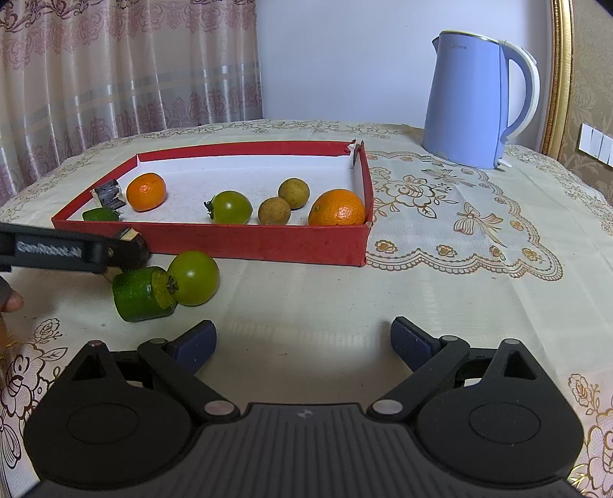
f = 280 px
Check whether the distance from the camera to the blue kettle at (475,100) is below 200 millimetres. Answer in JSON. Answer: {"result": false}
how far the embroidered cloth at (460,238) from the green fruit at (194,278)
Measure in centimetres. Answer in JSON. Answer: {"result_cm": 22}
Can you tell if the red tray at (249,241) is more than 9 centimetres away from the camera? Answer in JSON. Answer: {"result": true}
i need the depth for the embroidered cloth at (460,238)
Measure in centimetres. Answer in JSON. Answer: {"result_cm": 23}
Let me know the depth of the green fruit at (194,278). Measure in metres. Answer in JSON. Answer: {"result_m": 0.16}
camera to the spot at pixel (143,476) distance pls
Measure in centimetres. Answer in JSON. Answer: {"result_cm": 3}
